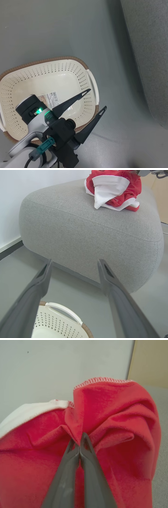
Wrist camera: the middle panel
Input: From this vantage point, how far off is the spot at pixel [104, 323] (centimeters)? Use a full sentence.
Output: The spot at pixel [104, 323] sits 43.1 cm from the camera.
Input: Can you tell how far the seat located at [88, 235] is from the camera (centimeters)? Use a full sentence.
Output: The seat located at [88, 235] is at a depth of 36.6 cm.
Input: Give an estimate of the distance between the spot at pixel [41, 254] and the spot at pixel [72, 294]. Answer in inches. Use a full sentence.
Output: As the crow flies, the spot at pixel [41, 254] to the spot at pixel [72, 294] is 9.0 in.
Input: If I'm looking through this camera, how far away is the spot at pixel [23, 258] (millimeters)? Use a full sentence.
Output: The camera sees the spot at pixel [23, 258] at a depth of 599 mm.
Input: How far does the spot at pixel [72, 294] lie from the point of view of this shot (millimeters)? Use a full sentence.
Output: In this image, the depth of the spot at pixel [72, 294] is roughly 502 mm.
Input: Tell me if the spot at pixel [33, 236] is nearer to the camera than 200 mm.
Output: No.
